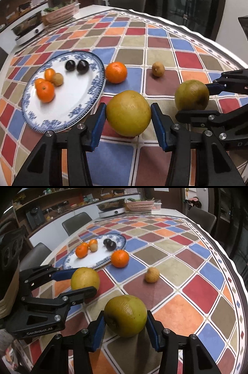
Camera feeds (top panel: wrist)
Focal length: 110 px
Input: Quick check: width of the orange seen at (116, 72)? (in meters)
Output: Around 0.039 meters across.
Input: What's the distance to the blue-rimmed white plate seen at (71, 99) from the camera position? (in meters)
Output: 0.183 meters or so.
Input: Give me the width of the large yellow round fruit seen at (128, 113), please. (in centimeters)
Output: The large yellow round fruit seen at (128, 113): about 4.6 centimeters.
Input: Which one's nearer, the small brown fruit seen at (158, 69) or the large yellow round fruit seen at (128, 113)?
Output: It's the large yellow round fruit.
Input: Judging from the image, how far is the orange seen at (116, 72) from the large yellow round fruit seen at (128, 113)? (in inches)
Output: About 3.9 inches.
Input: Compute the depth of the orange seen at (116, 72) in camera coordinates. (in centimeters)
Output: It's about 18.8 centimeters away.
